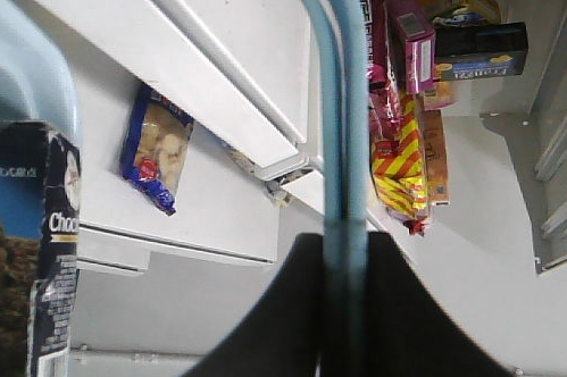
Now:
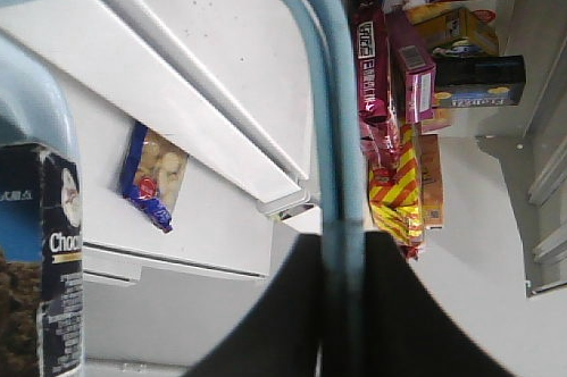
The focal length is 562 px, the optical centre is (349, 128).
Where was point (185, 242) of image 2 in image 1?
[190, 226]
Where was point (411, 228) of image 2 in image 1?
[416, 201]
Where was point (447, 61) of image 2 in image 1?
[447, 31]
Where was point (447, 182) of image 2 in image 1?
[451, 158]
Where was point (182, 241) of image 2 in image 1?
[186, 225]
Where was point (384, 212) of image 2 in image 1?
[388, 185]
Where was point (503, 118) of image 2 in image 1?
[508, 95]
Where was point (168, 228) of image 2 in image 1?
[171, 211]
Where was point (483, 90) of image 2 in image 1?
[485, 59]
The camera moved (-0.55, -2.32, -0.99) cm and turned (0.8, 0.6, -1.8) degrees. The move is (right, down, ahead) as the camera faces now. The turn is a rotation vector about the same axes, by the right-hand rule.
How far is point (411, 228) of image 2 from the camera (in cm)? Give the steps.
Match in image 1: (416, 201)
Lens distortion: small
With the camera's turn undone = (416, 201) rotated by (-0.8, -0.6, 1.8) degrees = (408, 211)
Disparity in y = 211 − 228 = -17 px
Pixels from centre = 211 − 128 = 83 px
Depth = (focal length × move down − pixels from centre × move ahead) / disparity = (562 × (-2.32) − 83 × (-0.99)) / (-17) = (-1303.84 − (-82.17)) / (-17) = -1221.67 / (-17) = 71.9 cm
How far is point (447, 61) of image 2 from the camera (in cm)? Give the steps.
Match in image 1: (447, 31)
Lens distortion: small
With the camera's turn undone = (447, 31) rotated by (-0.8, -0.6, 1.8) degrees = (444, 42)
Disparity in y = 42 − 61 = -19 px
Pixels from centre = 42 − 128 = -86 px
Depth = (focal length × move down − pixels from centre × move ahead) / disparity = (562 × (-2.32) − (-86) × (-0.99)) / (-19) = (-1303.84 − 85.14) / (-19) = -1388.98 / (-19) = 73.1 cm
